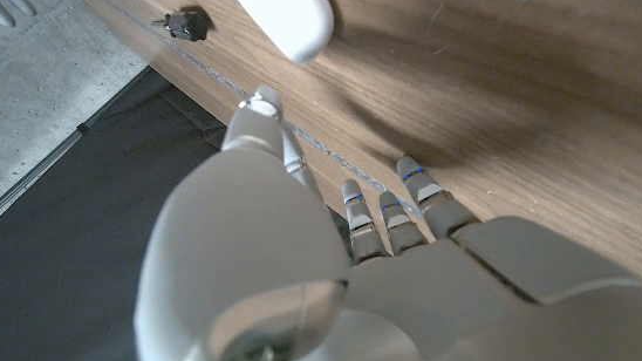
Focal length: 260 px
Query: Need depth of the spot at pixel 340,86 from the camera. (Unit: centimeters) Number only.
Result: 18.1
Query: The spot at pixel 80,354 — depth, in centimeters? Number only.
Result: 56.4
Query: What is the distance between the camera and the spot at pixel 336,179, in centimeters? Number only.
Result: 35.7
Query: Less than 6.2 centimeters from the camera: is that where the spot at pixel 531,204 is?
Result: No
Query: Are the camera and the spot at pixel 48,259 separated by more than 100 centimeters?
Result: No
